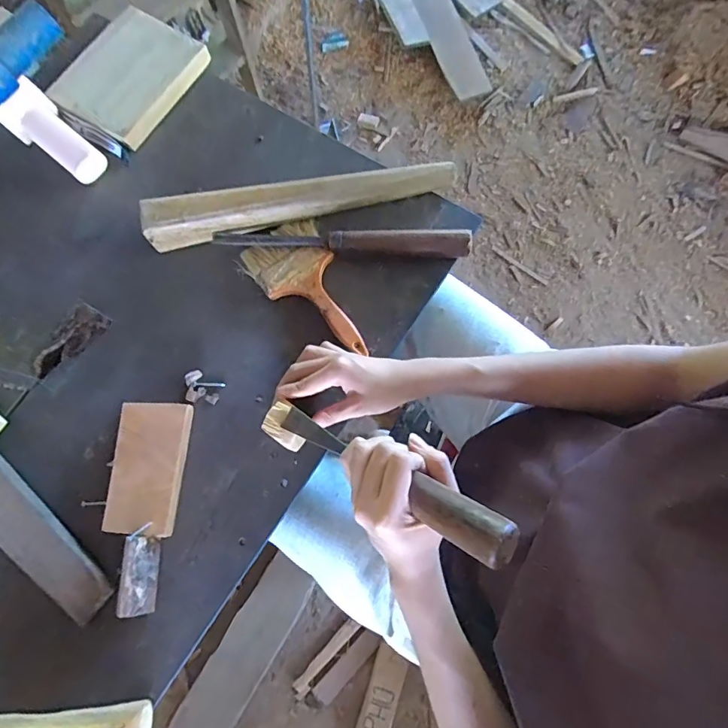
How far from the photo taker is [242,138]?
594 mm

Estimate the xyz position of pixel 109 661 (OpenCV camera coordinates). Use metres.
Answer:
(-0.243, 0.284, 0.429)

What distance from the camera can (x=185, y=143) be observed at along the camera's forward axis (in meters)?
0.591

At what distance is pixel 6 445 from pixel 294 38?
1.742 m

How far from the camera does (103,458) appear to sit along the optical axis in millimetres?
484

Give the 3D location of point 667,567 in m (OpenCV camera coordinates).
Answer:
(0.161, 0.108, 0.239)

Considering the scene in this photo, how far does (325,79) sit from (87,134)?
1.226 metres

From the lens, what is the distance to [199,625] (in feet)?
1.442

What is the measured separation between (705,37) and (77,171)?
1930 mm

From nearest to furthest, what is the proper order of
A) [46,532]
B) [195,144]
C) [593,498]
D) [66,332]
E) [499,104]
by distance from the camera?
[593,498] < [46,532] < [66,332] < [195,144] < [499,104]

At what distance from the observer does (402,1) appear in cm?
156.6

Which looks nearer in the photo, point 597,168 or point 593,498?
point 593,498

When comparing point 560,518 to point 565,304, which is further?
point 565,304

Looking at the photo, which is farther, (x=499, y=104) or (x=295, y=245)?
(x=499, y=104)

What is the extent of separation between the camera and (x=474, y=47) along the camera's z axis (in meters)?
1.553

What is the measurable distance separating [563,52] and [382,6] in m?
0.651

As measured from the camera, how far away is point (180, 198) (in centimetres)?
51.0

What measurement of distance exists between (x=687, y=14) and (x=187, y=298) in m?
1.983

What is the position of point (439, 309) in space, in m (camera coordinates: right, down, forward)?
(0.096, -0.069, 0.570)

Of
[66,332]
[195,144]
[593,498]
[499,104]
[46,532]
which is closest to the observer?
[593,498]

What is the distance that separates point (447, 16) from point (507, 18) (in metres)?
0.215

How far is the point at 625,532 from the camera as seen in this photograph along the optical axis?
0.273 metres

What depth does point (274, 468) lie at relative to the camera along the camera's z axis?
0.473 metres
